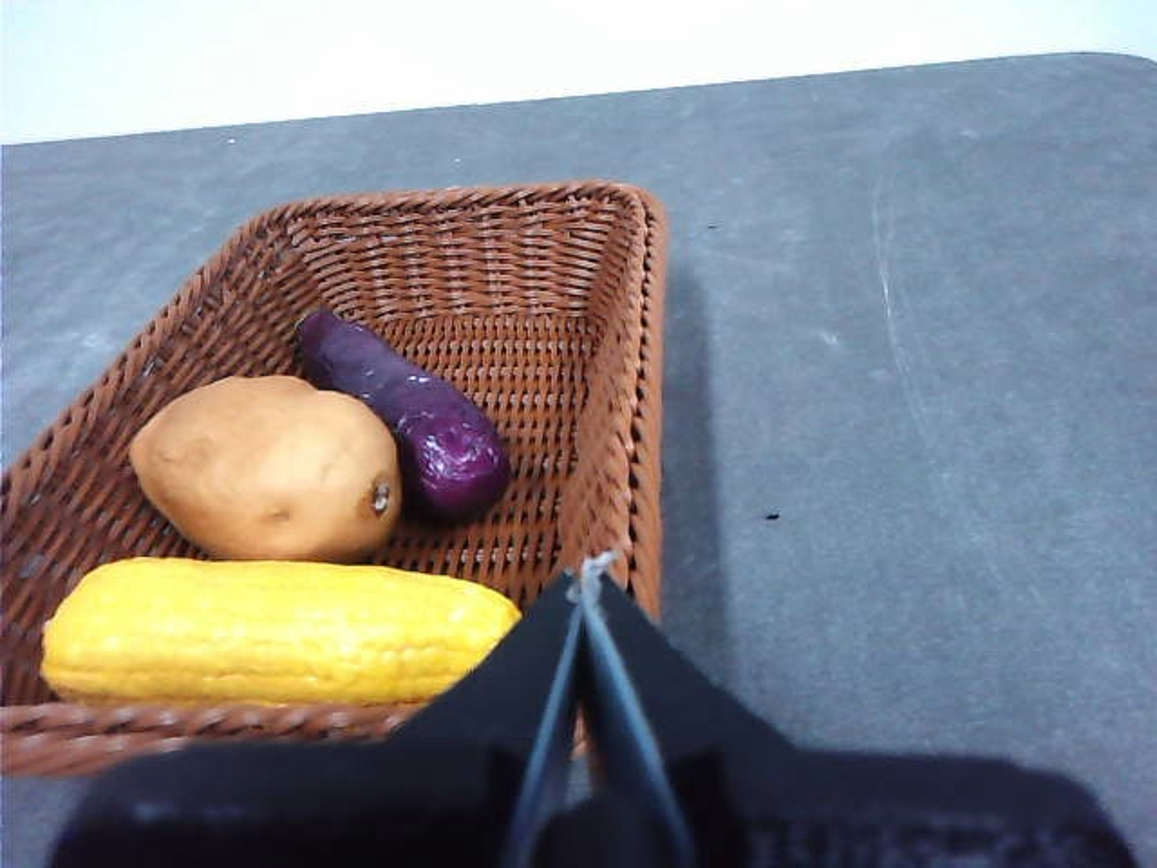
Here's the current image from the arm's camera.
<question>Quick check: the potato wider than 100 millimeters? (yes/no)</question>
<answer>no</answer>
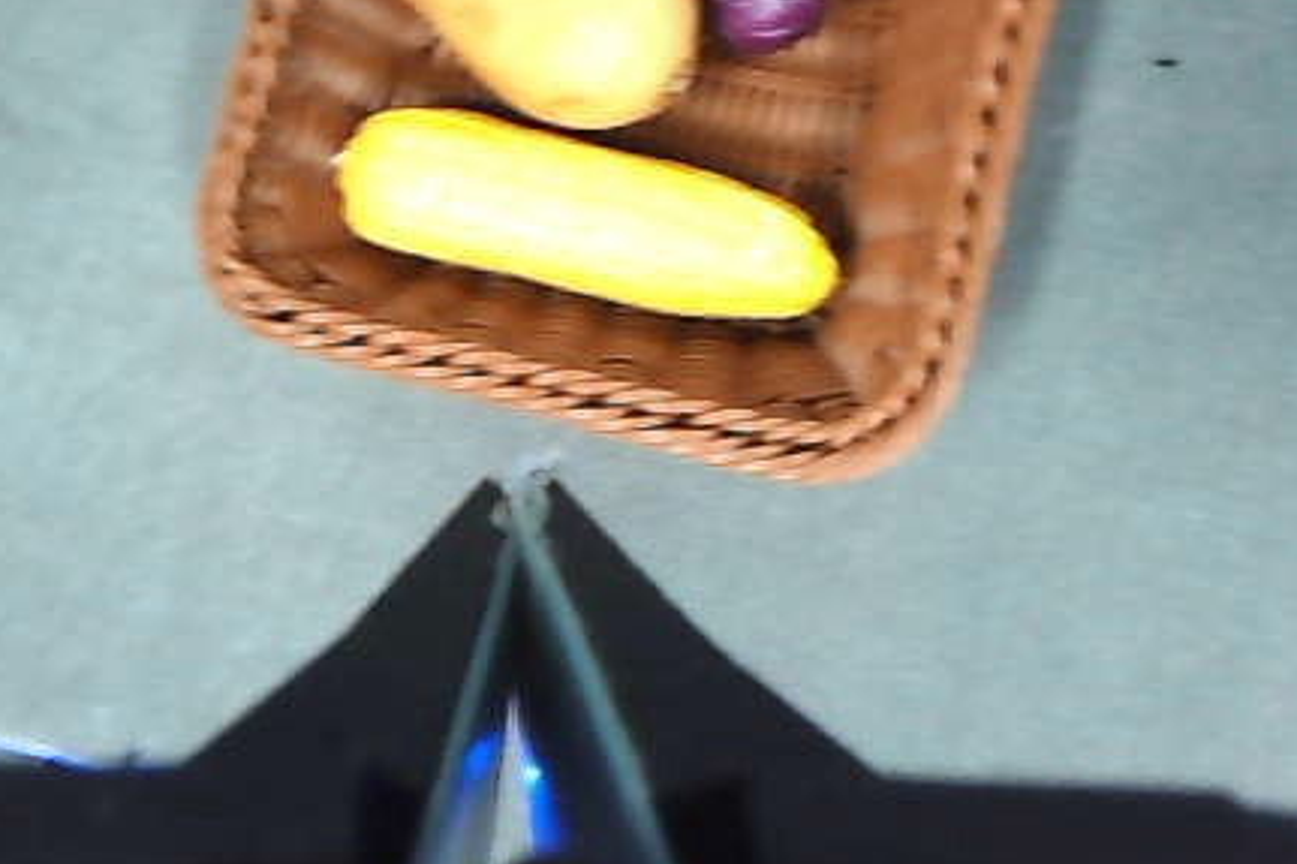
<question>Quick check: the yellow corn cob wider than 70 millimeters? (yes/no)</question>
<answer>no</answer>
